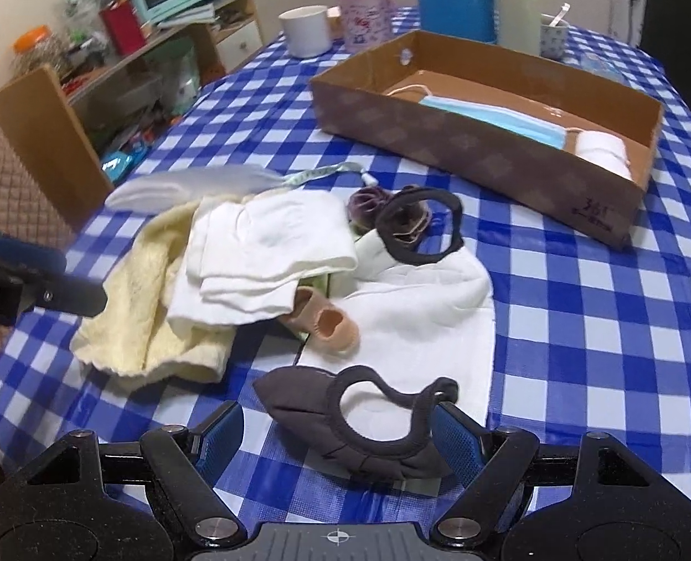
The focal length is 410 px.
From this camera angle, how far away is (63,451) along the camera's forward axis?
0.068m

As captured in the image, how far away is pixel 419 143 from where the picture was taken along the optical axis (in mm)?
364

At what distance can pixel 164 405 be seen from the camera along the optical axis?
9.95 inches

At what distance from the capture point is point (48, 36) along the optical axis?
2.442 feet

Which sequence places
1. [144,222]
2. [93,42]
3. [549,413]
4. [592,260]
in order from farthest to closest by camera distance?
[93,42] → [144,222] → [592,260] → [549,413]

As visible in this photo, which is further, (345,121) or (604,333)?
(345,121)

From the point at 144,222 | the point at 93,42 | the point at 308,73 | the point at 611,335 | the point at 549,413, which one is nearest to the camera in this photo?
the point at 549,413

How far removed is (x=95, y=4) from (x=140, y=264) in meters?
1.093

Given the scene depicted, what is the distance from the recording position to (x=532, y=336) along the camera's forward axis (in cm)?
25.0

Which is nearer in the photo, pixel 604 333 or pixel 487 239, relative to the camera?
pixel 604 333

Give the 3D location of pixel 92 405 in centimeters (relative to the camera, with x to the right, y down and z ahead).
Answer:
(-19.0, 9.1, 25.8)

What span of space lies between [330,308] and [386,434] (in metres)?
0.080

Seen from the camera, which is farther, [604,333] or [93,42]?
[93,42]

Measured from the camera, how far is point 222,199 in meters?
0.287

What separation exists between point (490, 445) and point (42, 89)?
3.207 feet

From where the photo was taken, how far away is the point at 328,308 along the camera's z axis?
235mm

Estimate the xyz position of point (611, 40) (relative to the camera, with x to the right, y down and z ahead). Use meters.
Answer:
(0.570, -0.528, 0.642)

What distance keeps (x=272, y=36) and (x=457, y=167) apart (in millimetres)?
1340

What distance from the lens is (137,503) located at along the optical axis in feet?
0.615

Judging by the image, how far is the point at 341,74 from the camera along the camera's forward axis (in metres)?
0.428

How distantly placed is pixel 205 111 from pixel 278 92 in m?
0.112

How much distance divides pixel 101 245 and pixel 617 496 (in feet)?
1.496

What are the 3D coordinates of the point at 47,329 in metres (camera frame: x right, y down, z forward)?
(-0.283, 0.041, 0.317)
